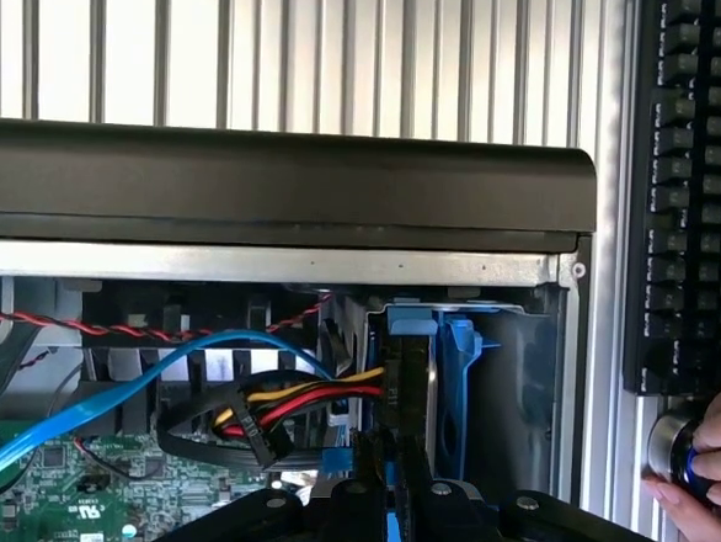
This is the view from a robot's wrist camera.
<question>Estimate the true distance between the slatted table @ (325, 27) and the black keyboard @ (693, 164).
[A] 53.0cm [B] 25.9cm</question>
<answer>[B]</answer>
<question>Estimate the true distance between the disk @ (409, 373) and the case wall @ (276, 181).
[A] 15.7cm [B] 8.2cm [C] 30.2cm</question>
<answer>[B]</answer>
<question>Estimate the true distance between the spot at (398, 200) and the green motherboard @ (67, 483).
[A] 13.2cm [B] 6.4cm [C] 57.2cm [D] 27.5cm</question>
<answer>[D]</answer>
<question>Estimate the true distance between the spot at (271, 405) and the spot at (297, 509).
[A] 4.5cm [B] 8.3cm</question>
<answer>[A]</answer>
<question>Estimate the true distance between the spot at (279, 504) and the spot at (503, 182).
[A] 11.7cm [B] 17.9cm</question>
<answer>[A]</answer>
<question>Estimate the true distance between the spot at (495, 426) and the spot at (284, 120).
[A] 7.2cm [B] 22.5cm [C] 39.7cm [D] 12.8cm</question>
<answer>[B]</answer>
